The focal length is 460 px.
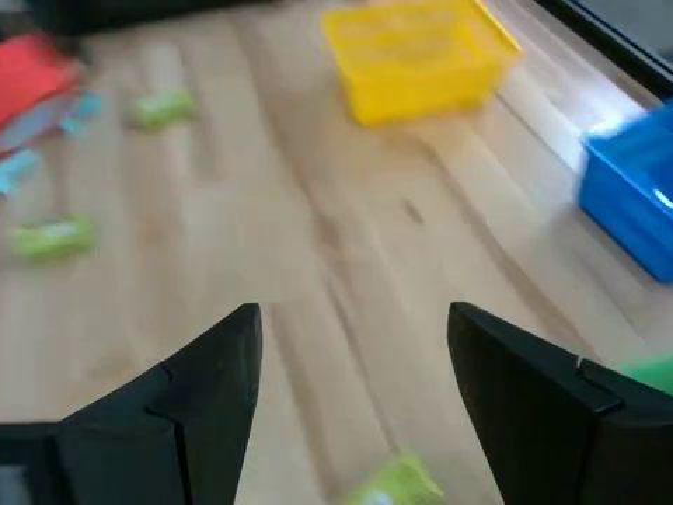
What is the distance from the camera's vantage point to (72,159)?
0.395 metres

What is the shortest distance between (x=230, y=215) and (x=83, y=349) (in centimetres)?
14.0

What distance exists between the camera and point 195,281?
0.321 metres

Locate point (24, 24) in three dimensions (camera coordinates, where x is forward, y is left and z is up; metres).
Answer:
(0.413, 0.293, 0.214)

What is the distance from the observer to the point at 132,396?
63 mm

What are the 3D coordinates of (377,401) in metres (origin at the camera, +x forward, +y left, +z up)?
(0.272, -0.024, -0.088)

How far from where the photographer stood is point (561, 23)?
1.685 feet

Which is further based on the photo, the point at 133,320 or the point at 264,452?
the point at 133,320

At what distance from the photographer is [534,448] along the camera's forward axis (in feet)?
0.245

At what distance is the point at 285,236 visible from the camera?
0.344 metres

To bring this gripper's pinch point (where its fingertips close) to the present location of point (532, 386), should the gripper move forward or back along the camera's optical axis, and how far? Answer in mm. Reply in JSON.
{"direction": "back", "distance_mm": 35}

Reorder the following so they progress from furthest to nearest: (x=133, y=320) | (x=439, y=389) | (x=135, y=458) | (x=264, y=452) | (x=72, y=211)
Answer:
(x=72, y=211) > (x=133, y=320) > (x=439, y=389) > (x=264, y=452) > (x=135, y=458)

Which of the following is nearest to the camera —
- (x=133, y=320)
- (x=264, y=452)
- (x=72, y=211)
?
(x=264, y=452)

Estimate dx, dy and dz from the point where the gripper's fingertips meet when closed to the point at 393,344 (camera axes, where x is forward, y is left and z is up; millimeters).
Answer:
(183, -29, -41)

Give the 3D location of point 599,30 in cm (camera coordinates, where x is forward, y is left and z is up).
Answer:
(47.9, -27.4, 23.2)

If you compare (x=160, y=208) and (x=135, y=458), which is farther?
(x=160, y=208)

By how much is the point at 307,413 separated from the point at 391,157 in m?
0.224

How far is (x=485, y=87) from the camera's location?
0.407m

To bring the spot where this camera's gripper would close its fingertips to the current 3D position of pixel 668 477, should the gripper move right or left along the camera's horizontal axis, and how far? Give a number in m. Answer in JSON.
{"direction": "right", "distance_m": 0.029}

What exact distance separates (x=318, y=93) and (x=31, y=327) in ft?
1.033

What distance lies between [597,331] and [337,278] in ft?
0.566

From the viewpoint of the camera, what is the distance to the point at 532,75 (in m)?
0.457

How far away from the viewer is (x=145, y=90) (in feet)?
1.489

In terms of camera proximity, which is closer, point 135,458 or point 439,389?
point 135,458

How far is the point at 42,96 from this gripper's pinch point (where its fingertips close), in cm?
17.5

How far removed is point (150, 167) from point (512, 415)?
377 millimetres

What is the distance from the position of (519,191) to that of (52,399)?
1.185ft
